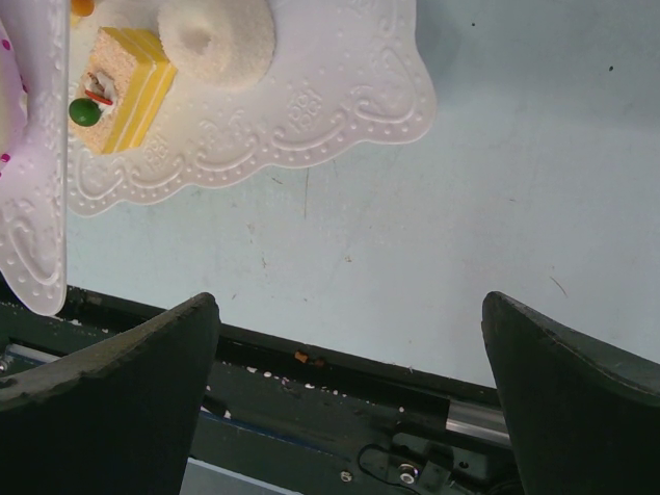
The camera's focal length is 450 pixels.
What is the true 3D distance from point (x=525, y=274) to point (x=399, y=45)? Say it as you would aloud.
Fourteen centimetres.
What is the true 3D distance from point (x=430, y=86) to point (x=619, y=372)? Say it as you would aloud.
Fifteen centimetres.
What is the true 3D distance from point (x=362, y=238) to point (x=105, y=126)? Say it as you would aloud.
Fifteen centimetres.
